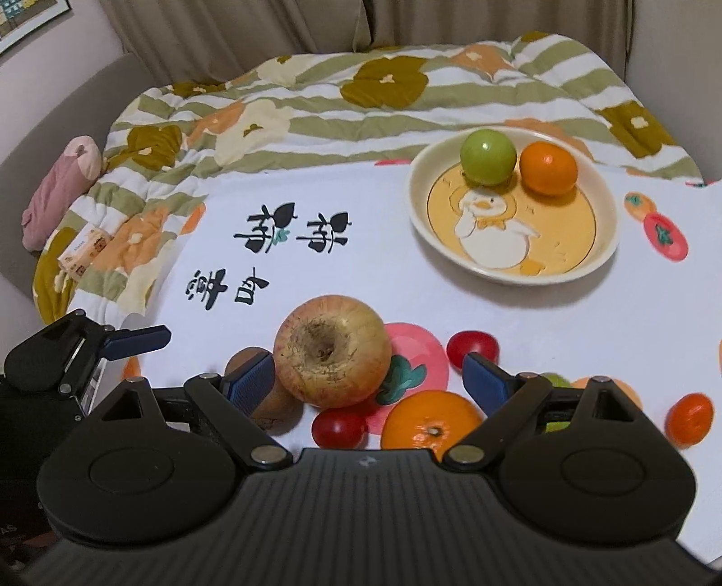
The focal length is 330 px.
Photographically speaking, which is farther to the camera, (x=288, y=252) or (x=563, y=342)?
(x=288, y=252)

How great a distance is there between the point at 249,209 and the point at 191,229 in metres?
0.081

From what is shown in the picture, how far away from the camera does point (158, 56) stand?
43.61 inches

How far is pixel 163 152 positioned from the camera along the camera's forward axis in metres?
0.881

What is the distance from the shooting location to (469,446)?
0.194 ft

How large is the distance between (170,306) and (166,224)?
0.537 m

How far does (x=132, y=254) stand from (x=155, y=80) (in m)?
1.159

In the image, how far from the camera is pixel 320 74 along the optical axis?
0.978 meters

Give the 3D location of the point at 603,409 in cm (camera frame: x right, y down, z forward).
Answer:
(6.6, 3.7, 7.1)

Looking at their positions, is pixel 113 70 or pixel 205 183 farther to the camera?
pixel 113 70

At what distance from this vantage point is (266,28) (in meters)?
1.013

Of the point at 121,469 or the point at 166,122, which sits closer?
the point at 121,469

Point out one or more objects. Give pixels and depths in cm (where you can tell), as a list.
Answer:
- kiwi [239, 358]
- tissue pack [83, 252]: 63.4 cm
- red-yellow apple [331, 349]: 18.9 cm
- small orange [548, 167]: 25.9 cm
- flowered quilt [383, 81]: 83.2 cm
- green fruit [487, 156]: 27.7 cm

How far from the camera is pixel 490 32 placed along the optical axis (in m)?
0.966

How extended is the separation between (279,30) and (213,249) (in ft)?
3.834

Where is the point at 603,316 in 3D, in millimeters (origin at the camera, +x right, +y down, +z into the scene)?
(187, 31, 215)

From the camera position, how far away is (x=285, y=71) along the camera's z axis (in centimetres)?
105.3

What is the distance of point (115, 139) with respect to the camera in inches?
35.78
